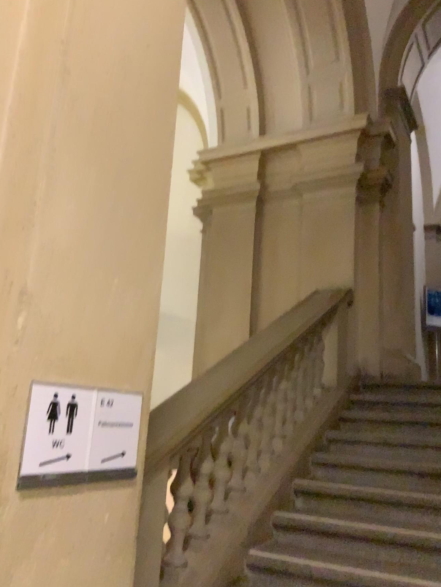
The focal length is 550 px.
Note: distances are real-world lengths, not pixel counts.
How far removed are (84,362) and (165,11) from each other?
1.27 meters

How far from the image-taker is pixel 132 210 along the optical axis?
5.47 feet

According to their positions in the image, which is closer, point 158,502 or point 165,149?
point 165,149

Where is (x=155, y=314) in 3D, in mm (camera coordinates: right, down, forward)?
(-205, 66, 1739)

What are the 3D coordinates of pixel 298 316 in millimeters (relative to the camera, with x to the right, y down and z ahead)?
(598, 178, 4180)

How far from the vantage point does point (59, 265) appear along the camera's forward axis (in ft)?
4.56

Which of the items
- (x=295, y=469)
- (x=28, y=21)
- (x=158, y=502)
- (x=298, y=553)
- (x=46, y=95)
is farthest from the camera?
(x=295, y=469)

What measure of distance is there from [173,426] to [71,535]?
3.90ft

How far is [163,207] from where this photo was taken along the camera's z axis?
1803 millimetres

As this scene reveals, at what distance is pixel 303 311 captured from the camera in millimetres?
4253

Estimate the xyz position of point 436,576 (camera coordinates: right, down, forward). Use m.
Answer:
(1.01, 1.33, 2.56)

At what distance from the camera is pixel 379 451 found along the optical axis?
3652 mm

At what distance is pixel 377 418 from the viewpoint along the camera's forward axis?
4158 millimetres

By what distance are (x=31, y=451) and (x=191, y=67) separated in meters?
1.52

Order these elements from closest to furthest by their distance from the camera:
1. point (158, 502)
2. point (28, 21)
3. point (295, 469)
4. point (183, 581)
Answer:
point (28, 21) < point (158, 502) < point (183, 581) < point (295, 469)

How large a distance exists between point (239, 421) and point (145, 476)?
1.06 metres

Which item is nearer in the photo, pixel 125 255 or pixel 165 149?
pixel 125 255

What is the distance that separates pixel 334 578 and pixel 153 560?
106cm

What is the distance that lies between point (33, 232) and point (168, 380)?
175 centimetres

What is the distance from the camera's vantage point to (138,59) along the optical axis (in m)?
1.74

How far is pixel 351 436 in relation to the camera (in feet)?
12.9

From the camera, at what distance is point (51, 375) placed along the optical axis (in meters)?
1.35

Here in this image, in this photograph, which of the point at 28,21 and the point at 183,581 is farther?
the point at 183,581
